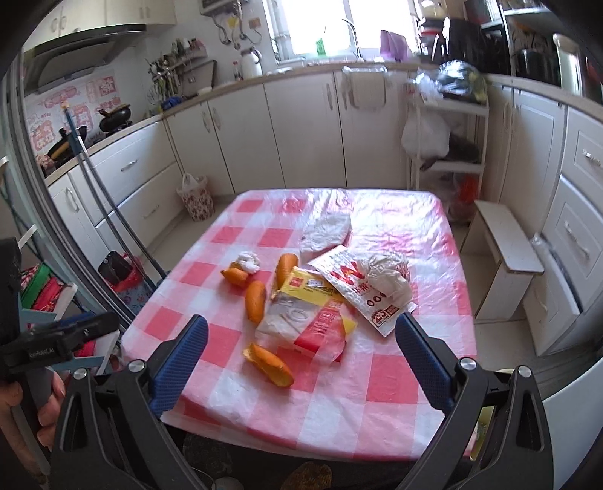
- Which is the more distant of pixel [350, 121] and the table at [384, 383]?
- pixel [350, 121]
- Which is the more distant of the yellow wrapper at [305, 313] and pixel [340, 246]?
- pixel [340, 246]
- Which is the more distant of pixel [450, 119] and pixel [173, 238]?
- pixel [173, 238]
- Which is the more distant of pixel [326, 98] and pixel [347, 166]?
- pixel [347, 166]
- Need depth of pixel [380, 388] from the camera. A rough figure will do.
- about 200mm
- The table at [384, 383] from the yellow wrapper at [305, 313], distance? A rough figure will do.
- about 125mm
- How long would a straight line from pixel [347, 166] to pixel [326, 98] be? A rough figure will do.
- about 396mm
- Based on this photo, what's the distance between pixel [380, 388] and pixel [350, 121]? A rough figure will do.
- about 1163mm
